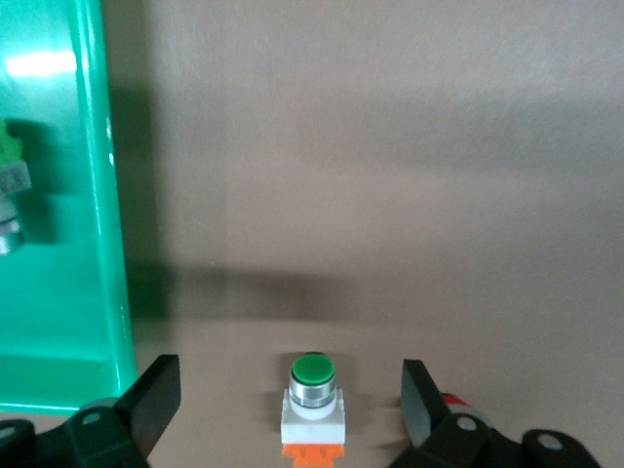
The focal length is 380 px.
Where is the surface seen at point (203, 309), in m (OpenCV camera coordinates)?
(-0.063, 0.040, 0.214)

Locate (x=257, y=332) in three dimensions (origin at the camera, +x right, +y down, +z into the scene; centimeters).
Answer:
(-3.3, 5.5, 21.9)

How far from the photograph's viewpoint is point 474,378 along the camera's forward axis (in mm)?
229

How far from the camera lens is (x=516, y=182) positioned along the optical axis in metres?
0.186

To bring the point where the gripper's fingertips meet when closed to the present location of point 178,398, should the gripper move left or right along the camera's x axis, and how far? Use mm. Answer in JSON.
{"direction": "left", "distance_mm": 45}

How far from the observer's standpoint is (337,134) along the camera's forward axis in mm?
179

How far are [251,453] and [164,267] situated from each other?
0.471 feet

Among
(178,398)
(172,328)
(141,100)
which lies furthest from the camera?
(172,328)

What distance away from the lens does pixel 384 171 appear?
0.606ft

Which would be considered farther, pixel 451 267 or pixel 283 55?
pixel 451 267

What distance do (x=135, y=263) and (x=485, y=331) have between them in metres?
0.200

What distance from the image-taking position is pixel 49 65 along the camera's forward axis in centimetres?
16.8

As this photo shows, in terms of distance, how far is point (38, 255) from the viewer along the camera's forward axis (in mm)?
202

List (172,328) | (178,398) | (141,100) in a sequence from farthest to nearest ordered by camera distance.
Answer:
(172,328), (141,100), (178,398)

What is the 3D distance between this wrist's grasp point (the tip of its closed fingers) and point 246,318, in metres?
0.061

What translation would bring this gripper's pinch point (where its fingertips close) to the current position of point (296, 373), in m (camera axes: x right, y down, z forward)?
(0.000, 0.012, 0.043)

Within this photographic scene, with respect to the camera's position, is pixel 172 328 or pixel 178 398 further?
pixel 172 328

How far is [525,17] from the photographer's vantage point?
0.528 feet

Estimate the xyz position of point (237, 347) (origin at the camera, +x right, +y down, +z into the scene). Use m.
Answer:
(-0.046, 0.065, 0.223)

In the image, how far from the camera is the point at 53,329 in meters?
0.218

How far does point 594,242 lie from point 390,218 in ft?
0.357

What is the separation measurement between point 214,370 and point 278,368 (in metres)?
0.039

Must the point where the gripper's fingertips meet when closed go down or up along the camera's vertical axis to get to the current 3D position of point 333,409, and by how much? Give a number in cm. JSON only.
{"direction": "down", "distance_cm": 3.3}

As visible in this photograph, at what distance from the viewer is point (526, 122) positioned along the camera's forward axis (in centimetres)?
17.6

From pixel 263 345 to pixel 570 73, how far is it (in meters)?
0.207

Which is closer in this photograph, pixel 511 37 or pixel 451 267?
pixel 511 37

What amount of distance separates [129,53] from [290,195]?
9.6 cm
